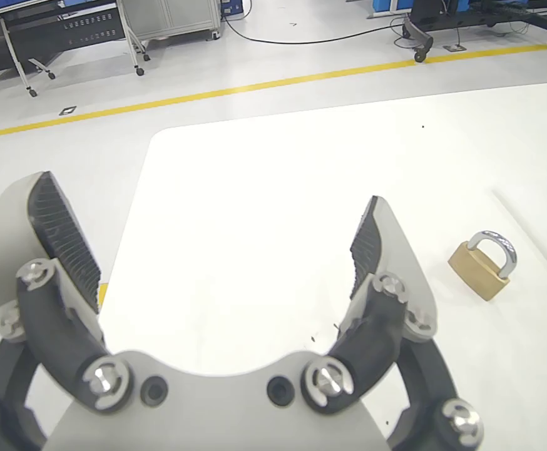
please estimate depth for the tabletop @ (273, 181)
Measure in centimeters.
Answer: Estimated at 40 cm.
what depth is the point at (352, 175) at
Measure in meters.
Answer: Maybe 0.39 m.
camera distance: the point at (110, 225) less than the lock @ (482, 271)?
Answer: No.
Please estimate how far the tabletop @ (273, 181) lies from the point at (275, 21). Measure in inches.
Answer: About 114 in.
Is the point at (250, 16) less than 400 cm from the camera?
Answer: Yes.
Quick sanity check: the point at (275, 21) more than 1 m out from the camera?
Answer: Yes.
